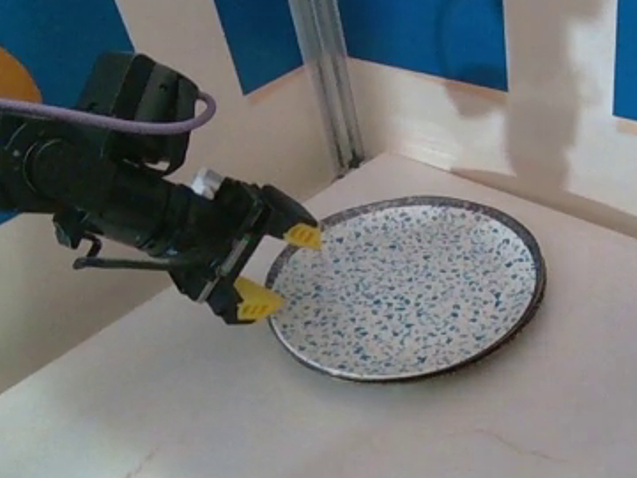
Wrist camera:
### closer to camera: pixel <13, 257> or pixel <262, 231>?
pixel <262, 231>

### What distance separates pixel <572, 360> from the camera in m? Just the number.
0.575

### how far is it pixel <342, 169> to pixel <446, 438>
I need it in m. Just the number.
0.523

### How far away from the viewer does pixel <124, 96> sit in m? Just the number.
0.488

### Quick one: depth of pixel <538, 264> in m? Just the number.
0.637

